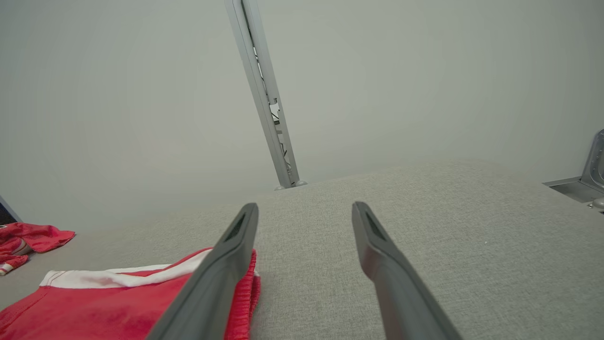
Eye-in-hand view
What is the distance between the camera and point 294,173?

Approximately 72 centimeters.

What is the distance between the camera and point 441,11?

Approximately 54 centimeters.

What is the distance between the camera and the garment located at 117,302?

Approximately 22 centimeters.

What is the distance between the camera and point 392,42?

Approximately 57 centimeters.

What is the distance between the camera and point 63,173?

Approximately 70 centimeters.

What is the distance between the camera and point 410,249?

Approximately 24 centimeters.

